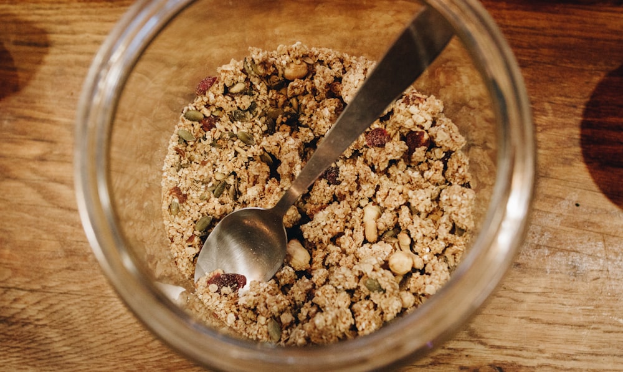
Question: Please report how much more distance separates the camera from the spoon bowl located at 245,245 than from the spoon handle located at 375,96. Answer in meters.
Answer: 0.036

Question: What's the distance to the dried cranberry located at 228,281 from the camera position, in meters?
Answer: 0.244

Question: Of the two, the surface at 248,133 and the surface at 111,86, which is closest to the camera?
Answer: surface at 111,86

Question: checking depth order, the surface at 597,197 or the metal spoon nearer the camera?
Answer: metal spoon

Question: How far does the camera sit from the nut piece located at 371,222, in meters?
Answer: 0.242

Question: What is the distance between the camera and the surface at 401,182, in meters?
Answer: 0.245

